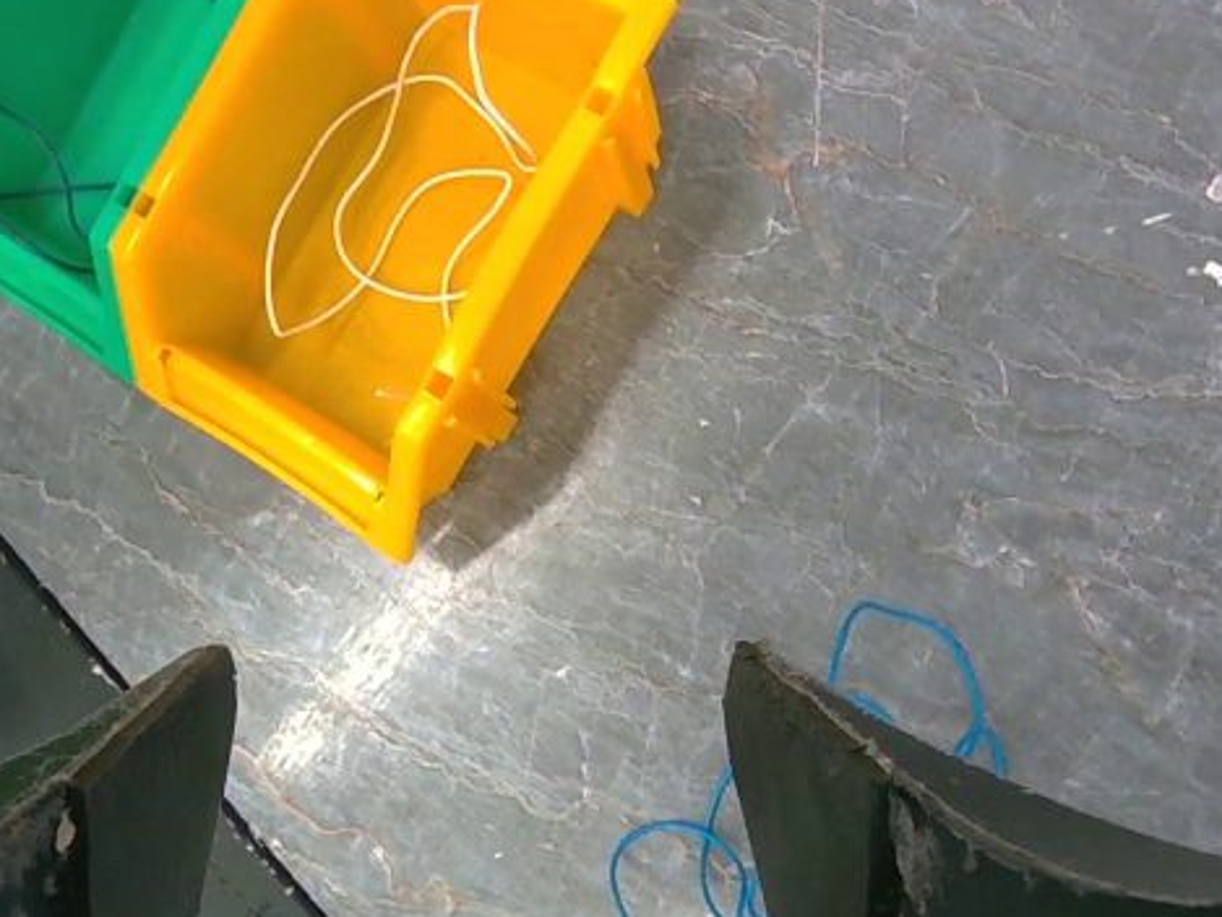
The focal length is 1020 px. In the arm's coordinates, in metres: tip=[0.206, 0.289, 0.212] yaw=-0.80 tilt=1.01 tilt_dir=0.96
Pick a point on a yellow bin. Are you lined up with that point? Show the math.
Yellow bin: at (366, 405)
Spot straight below the gripper: (649, 661)
Error right in the picture ~ -0.098 m
Error up in the picture ~ 0.093 m
Picture right, in the arm's axes = (cos(yaw), sin(yaw)) = (cos(-0.80), sin(-0.80)) = (0.697, -0.717)
Picture up, in the arm's axes = (-sin(yaw), cos(yaw)) = (0.717, 0.697)
Move = error right * picture right + error up * picture up = -0.098 * (0.697, -0.717) + 0.093 * (0.717, 0.697) = (-0.002, 0.135) m
Target = tip + move = (0.206, 0.289) + (-0.002, 0.135) = (0.204, 0.424) m
Distance to move = sqrt((-0.002)**2 + 0.135**2) = 0.135 m
Lined up (within 0.02 m)? 0.135 >= 0.02, so no
